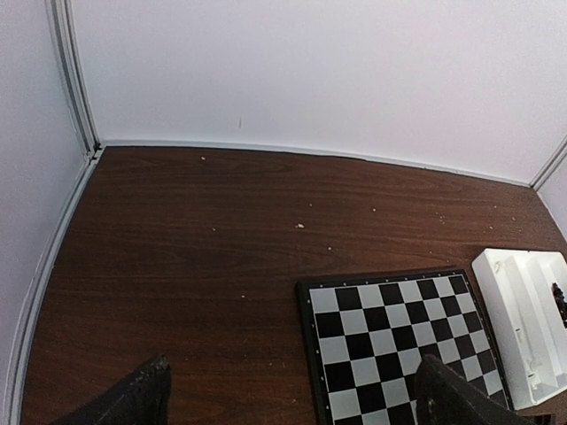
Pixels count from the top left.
<question>Depth-wise, how much farther is the spot at x=536, y=177 than the spot at x=164, y=132?</question>
<answer>7 inches</answer>
<question>Depth-wise, how much farther is the spot at x=144, y=129 than the spot at x=352, y=319?</question>
<answer>7 inches</answer>
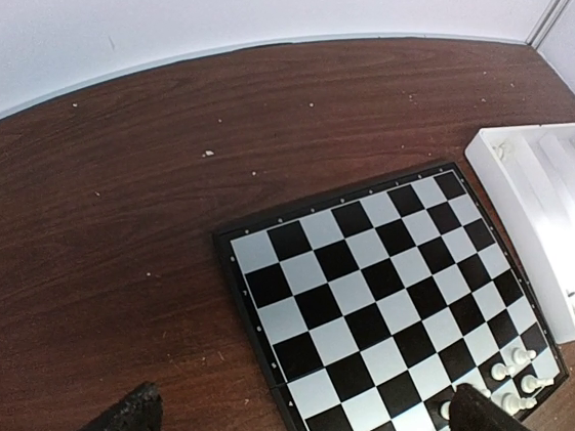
<question>Depth-wise, how much farther is the spot at x=498, y=12 than the spot at x=362, y=85?</question>
<answer>4 inches</answer>
